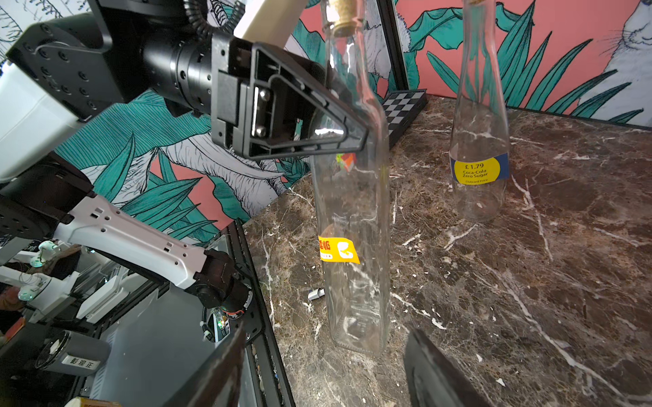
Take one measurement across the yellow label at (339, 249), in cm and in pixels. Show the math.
Actual size ≈ 2.9 cm
Opposite edges: (319, 248), (356, 251)
Size in pixels = sqrt((356 - 319)^2 + (251 - 248)^2) = 37 px
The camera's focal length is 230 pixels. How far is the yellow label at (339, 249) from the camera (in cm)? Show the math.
Distance = focal length * actual size / size in pixels = 230 * 2.9 / 37 = 18.0 cm
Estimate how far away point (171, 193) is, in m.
0.65
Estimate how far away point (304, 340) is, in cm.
41.5
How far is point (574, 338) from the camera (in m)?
0.27
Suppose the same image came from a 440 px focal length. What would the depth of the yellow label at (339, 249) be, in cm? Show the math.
Distance = focal length * actual size / size in pixels = 440 * 2.9 / 37 = 34.5 cm
